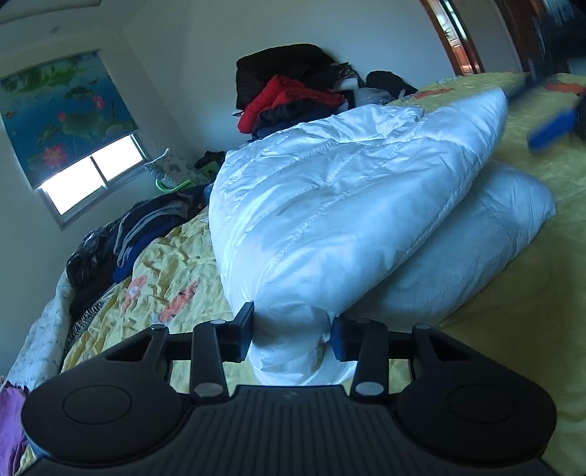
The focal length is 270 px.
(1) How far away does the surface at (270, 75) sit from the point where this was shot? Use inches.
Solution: 60.5
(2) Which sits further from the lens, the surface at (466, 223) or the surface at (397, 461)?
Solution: surface at (466, 223)
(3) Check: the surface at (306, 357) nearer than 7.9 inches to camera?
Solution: Yes.
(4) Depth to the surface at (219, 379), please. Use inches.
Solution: 2.6
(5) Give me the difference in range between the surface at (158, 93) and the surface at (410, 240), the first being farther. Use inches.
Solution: 91.2
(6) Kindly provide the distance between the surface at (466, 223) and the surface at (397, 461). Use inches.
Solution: 5.6
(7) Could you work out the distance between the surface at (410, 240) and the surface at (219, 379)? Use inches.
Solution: 4.1
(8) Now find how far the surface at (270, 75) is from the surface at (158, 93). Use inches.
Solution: 67.1
